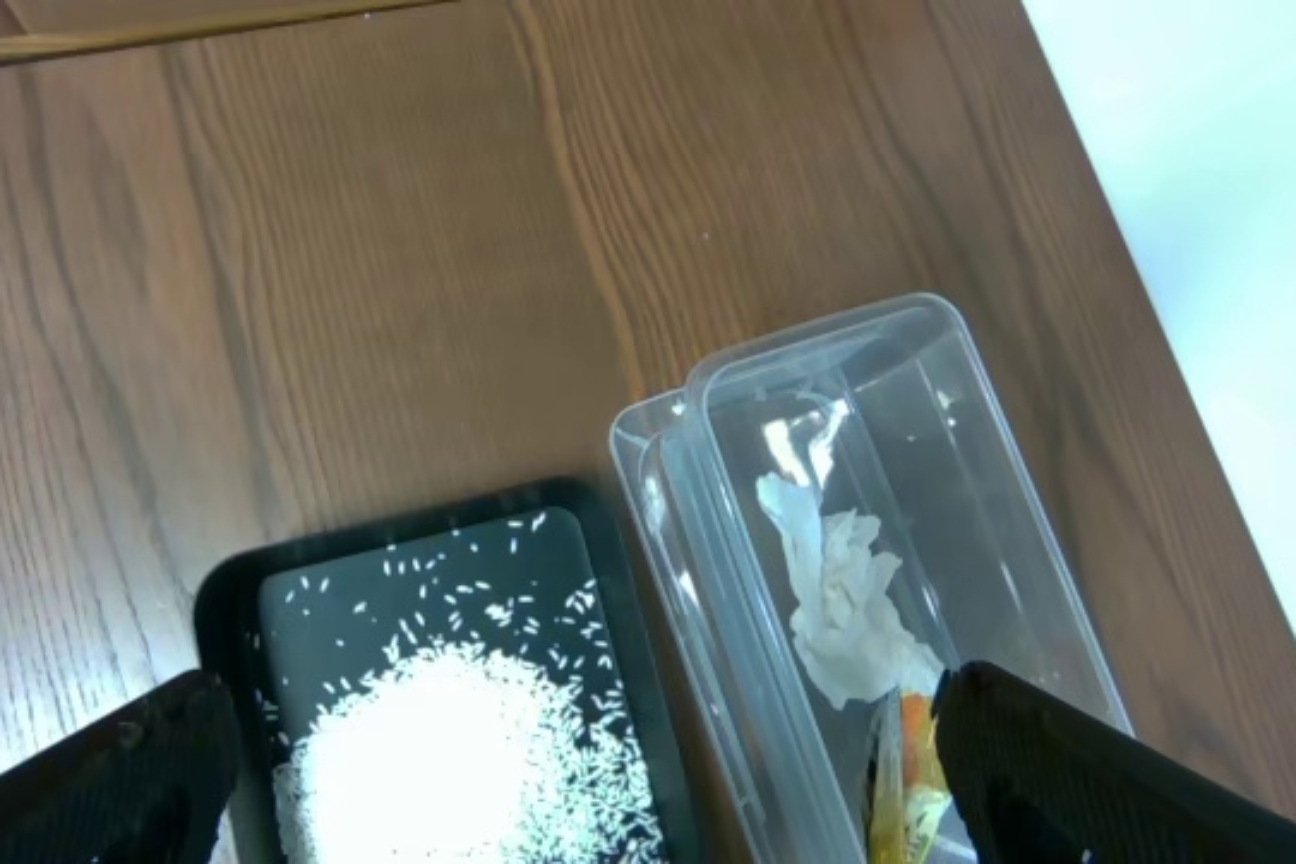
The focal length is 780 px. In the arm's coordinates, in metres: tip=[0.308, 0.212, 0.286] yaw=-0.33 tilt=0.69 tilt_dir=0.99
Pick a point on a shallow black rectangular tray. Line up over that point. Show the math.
Shallow black rectangular tray: at (231, 613)
Where the gripper would land: (450, 627)
Error right in the image ≈ -0.100 m
Error up in the image ≈ 0.006 m
Image right, in the arm's axes = (cos(yaw), sin(yaw)) = (cos(-0.33), sin(-0.33)) = (0.946, -0.324)
Image up, in the arm's axes = (-sin(yaw), cos(yaw)) = (0.324, 0.946)
Move = error right × image right + error up × image up = -0.100 × (0.946, -0.324) + 0.006 × (0.324, 0.946) = (-0.093, 0.038) m
Goal = tip + move = (0.308, 0.212) + (-0.093, 0.038) = (0.215, 0.250) m
Length of the move = √((-0.093)² + 0.038²) = 0.100 m
Lined up to begin with (within 0.02 m)? 0.100 ≥ 0.02, so no
